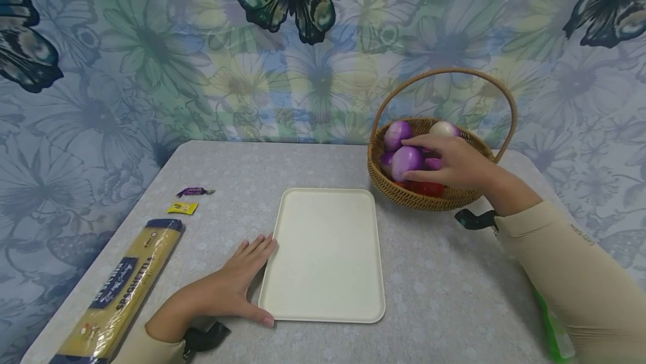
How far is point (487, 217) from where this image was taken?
0.386m

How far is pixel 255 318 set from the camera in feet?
1.247

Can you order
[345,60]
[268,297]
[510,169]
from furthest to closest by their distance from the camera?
[510,169]
[345,60]
[268,297]

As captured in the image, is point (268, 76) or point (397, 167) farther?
point (268, 76)

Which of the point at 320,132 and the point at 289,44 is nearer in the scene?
the point at 289,44

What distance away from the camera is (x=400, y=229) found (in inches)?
20.28

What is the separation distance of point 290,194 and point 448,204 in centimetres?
33.6

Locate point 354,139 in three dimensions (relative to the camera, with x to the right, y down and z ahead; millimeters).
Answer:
(70, -132, 710)

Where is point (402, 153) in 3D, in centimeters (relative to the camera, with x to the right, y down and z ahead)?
(13.0, -5.4, 43.8)

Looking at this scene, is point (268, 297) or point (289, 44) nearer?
point (268, 297)

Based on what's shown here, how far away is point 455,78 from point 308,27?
334 millimetres

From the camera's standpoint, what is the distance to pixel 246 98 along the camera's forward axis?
0.588 meters

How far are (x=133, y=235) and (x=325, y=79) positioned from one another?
22.05 inches

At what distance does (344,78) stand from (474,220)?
1.403 ft

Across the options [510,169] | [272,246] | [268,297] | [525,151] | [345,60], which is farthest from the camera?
[525,151]

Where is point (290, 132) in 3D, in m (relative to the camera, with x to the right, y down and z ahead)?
(-0.114, -0.155, 0.705)

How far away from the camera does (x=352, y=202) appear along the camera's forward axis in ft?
1.824

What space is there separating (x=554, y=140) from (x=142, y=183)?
1045 millimetres

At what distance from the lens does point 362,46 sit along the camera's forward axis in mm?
502

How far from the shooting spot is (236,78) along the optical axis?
0.542 m

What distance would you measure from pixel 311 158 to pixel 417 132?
0.287 meters

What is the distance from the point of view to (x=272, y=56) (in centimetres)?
52.4

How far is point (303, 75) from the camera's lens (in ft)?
1.837
